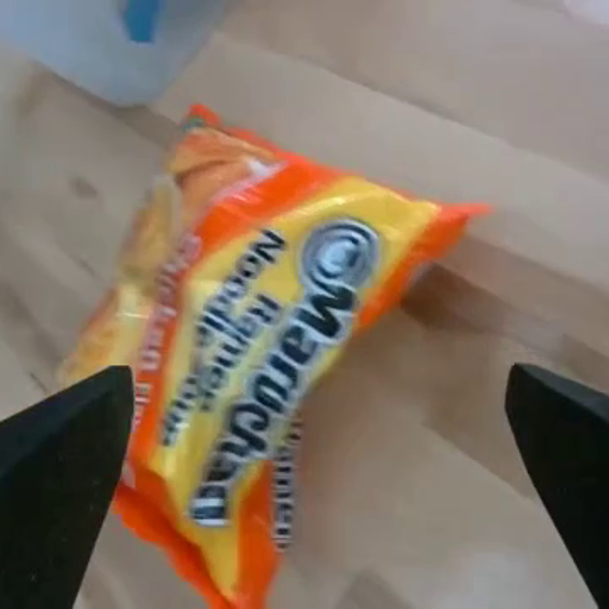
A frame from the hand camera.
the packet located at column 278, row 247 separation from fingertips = 6 centimeters
